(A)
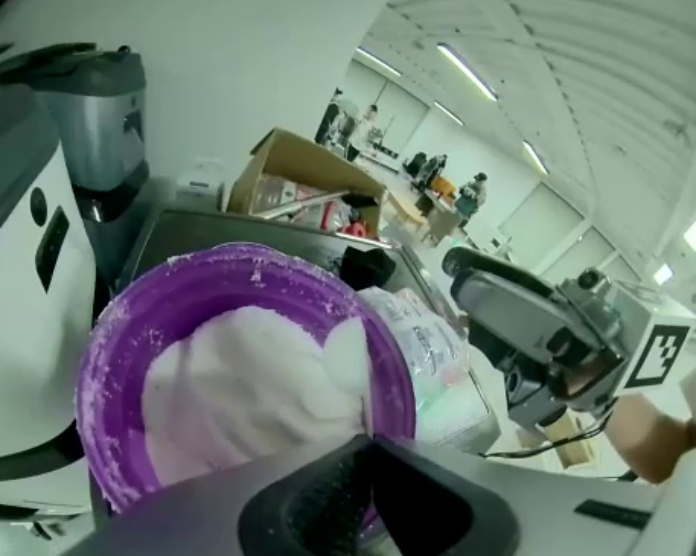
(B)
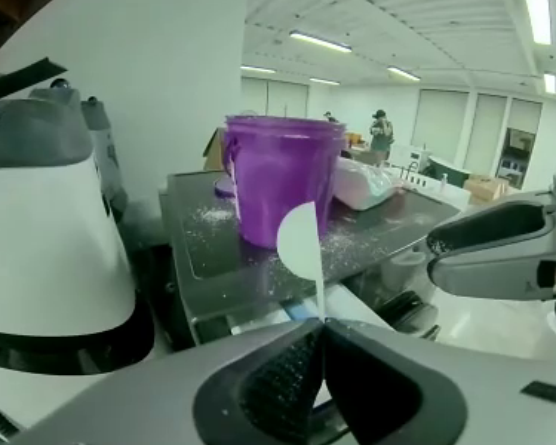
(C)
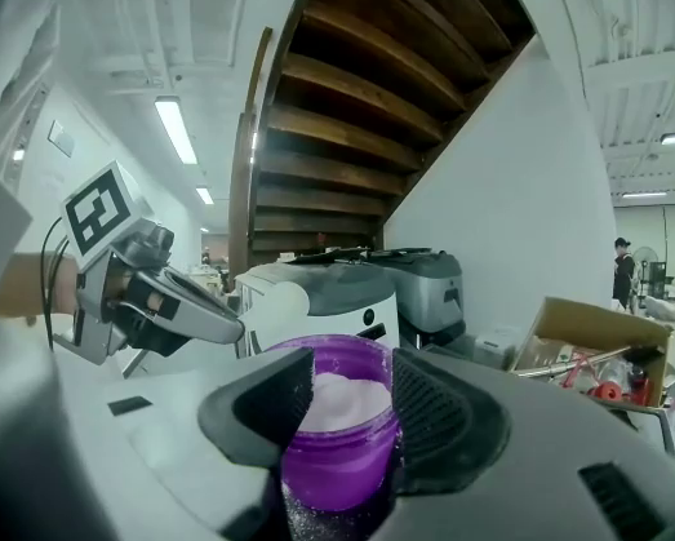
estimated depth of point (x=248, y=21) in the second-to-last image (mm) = 2865
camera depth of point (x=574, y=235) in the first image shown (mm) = 3581
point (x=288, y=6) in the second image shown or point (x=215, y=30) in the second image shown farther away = point (x=288, y=6) in the second image shown
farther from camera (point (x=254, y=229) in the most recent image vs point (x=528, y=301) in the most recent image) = point (x=254, y=229) in the most recent image
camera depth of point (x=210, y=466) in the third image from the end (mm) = 107
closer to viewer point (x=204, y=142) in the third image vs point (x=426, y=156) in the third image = point (x=426, y=156) in the third image
